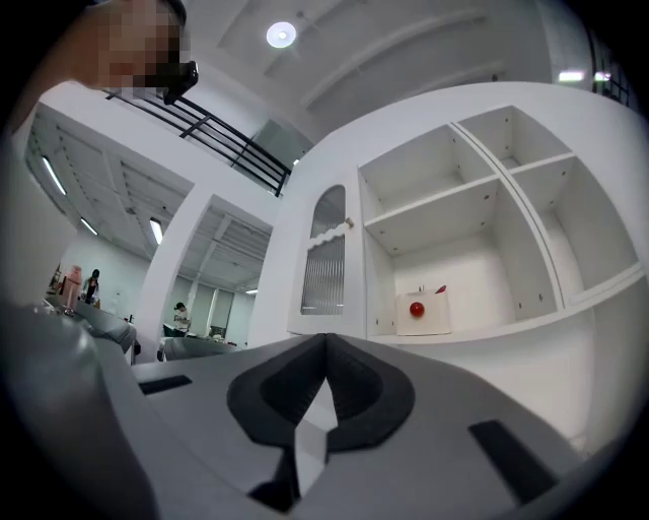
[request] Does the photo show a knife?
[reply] No
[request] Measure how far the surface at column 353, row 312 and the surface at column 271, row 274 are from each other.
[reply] 1135mm
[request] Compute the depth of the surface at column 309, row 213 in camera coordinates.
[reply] 698mm
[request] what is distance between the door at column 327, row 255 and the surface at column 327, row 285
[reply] 104mm
